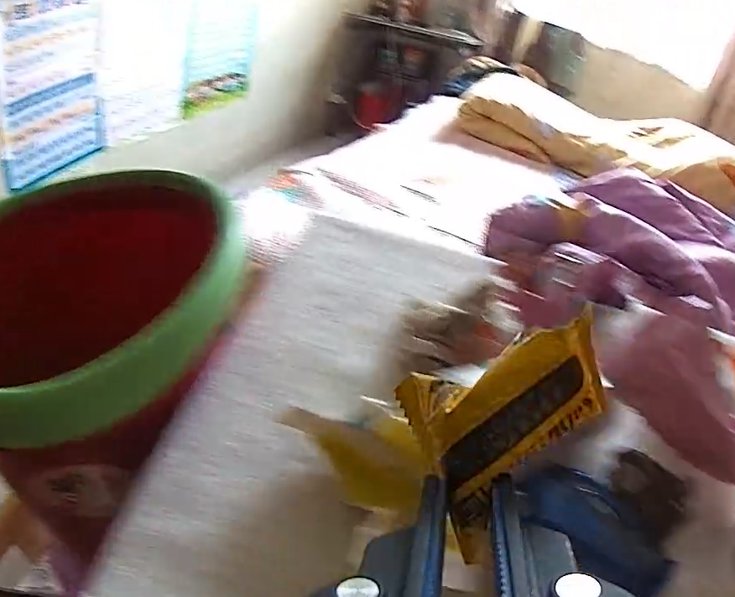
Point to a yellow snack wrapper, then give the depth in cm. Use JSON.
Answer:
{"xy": [517, 413], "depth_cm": 11.1}

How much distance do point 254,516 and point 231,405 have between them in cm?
7.0

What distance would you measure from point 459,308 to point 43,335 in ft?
1.145

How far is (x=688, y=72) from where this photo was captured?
222.9cm

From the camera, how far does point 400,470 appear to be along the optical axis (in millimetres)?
215

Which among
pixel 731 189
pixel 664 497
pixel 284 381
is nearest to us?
pixel 664 497

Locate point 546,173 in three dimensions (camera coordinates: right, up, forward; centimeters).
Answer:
(58.4, 43.4, 163.0)

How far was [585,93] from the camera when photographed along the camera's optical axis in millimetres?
2571

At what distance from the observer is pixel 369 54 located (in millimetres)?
2818

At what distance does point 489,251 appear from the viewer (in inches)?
43.36

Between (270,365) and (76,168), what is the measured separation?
1570 millimetres

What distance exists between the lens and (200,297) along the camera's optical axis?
0.817 ft

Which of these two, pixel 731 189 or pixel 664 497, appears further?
pixel 731 189

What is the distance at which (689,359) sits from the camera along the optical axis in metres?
0.219

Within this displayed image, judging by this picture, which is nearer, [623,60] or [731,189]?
[731,189]

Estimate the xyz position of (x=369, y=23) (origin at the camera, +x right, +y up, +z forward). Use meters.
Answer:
(-0.055, 1.544, 2.622)

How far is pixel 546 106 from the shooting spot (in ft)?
6.014

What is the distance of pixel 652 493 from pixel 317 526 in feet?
0.564
